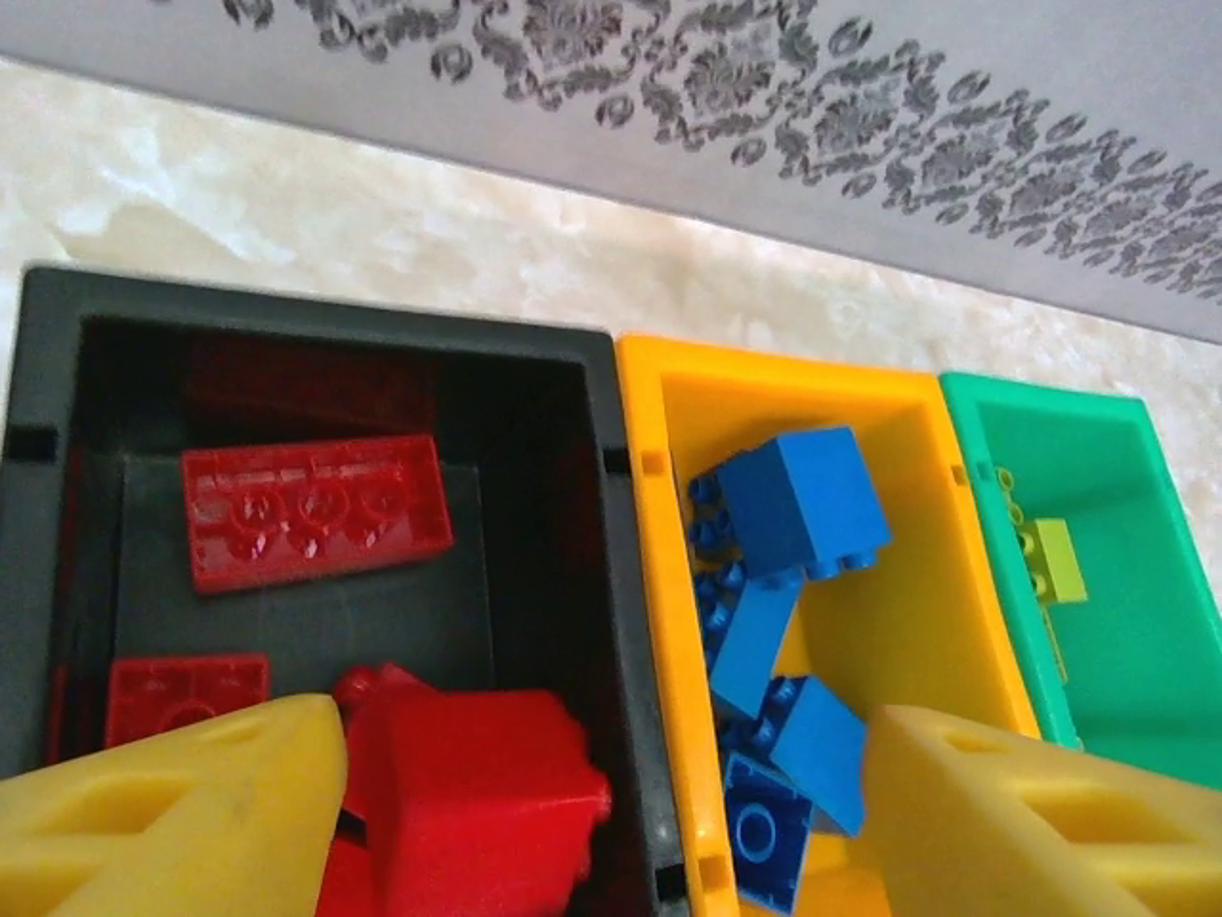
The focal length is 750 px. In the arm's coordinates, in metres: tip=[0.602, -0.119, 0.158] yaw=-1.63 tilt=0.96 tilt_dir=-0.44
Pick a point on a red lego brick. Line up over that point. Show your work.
Red lego brick: pixel (277, 514)
Going straight down, the gripper lands at: (448, 756)
Gap right in the picture ≈ -0.036 m
Gap up in the picture ≈ 0.059 m
Picture right, in the arm's axes = (cos(yaw), sin(yaw)) = (cos(-1.63), sin(-1.63)) = (-0.059, -0.998)
Picture up, in the arm's axes = (-sin(yaw), cos(yaw)) = (0.998, -0.059)
Move = gap right * picture right + gap up * picture up = -0.036 * (-0.059, -0.998) + 0.059 * (0.998, -0.059) = (0.061, 0.032) m
Goal = tip + move = (0.602, -0.119) + (0.061, 0.032) = (0.663, -0.087) m
Distance to move = sqrt(0.061^2 + 0.032^2) = 0.069 m
Lined up before moving (within 0.02 m)? 0.069 >= 0.02, so no
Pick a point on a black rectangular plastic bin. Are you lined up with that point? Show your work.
Black rectangular plastic bin: pixel (531, 602)
Going straight down, the gripper lands at: (448, 756)
Gap right in the picture ≈ 0.031 m
Gap up in the picture ≈ 0.041 m
Picture right, in the arm's axes = (cos(yaw), sin(yaw)) = (cos(-1.63), sin(-1.63)) = (-0.059, -0.998)
Picture up, in the arm's axes = (-sin(yaw), cos(yaw)) = (0.998, -0.059)
Move = gap right * picture right + gap up * picture up = 0.031 * (-0.059, -0.998) + 0.041 * (0.998, -0.059) = (0.039, -0.033) m
Goal = tip + move = (0.602, -0.119) + (0.039, -0.033) = (0.641, -0.152) m
Distance to move = sqrt(0.039^2 + (-0.033)^2) = 0.051 m
Lined up (within 0.02 m)? 0.051 >= 0.02, so no
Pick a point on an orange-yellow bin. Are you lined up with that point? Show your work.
Orange-yellow bin: pixel (909, 629)
Going straight down, the gripper lands at: (448, 756)
Gap right in the picture ≈ 0.152 m
Gap up in the picture ≈ 0.042 m
Picture right, in the arm's axes = (cos(yaw), sin(yaw)) = (cos(-1.63), sin(-1.63)) = (-0.059, -0.998)
Picture up, in the arm's axes = (-sin(yaw), cos(yaw)) = (0.998, -0.059)
Move = gap right * picture right + gap up * picture up = 0.152 * (-0.059, -0.998) + 0.042 * (0.998, -0.059) = (0.033, -0.154) m
Goal = tip + move = (0.602, -0.119) + (0.033, -0.154) = (0.635, -0.273) m
Distance to move = sqrt(0.033^2 + (-0.154)^2) = 0.157 m
Lined up (within 0.02 m)? 0.157 >= 0.02, so no
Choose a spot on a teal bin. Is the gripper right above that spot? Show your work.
Teal bin: pixel (1135, 698)
Going straight down, the gripper lands at: (448, 756)
Gap right in the picture ≈ 0.279 m
Gap up in the picture ≈ 0.028 m
Picture right, in the arm's axes = (cos(yaw), sin(yaw)) = (cos(-1.63), sin(-1.63)) = (-0.059, -0.998)
Picture up, in the arm's axes = (-sin(yaw), cos(yaw)) = (0.998, -0.059)
Move = gap right * picture right + gap up * picture up = 0.279 * (-0.059, -0.998) + 0.028 * (0.998, -0.059) = (0.011, -0.280) m
Goal = tip + move = (0.602, -0.119) + (0.011, -0.280) = (0.613, -0.399) m
Distance to move = sqrt(0.011^2 + (-0.280)^2) = 0.280 m
Lined up (within 0.02 m)? 0.280 >= 0.02, so no
